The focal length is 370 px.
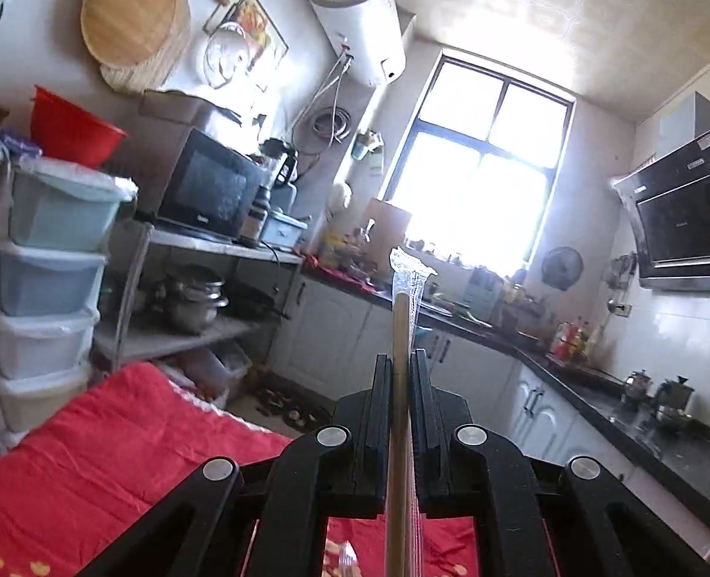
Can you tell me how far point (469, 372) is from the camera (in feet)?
5.911

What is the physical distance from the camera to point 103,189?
2.067 ft

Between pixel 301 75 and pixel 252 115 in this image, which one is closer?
pixel 252 115

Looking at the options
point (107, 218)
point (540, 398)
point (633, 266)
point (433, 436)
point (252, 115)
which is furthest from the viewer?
point (633, 266)

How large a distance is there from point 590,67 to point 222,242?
253.3cm

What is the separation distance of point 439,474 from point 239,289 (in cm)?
191.0

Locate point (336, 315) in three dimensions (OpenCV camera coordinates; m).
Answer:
(-0.099, 0.140, 1.936)

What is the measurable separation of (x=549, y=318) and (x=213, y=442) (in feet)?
7.220

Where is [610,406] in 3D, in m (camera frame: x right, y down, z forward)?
(0.801, 0.385, 0.907)

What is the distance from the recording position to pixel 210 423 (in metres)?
0.514

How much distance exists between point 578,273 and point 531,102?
1.408m

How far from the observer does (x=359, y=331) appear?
1911 mm

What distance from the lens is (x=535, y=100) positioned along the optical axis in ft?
7.731

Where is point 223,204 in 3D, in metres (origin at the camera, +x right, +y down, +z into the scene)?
(-0.416, -0.259, 1.077)

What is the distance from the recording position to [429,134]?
2.497m

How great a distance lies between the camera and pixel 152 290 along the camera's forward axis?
1.194 m

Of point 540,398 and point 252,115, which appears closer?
point 540,398

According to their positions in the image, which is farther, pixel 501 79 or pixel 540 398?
pixel 501 79

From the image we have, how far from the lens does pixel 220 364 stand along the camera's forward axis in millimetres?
1420

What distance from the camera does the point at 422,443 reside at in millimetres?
77

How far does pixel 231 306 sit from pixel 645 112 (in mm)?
3080

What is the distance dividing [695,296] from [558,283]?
1.107m

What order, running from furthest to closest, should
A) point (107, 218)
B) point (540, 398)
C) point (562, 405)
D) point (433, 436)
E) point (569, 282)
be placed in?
1. point (569, 282)
2. point (540, 398)
3. point (562, 405)
4. point (107, 218)
5. point (433, 436)
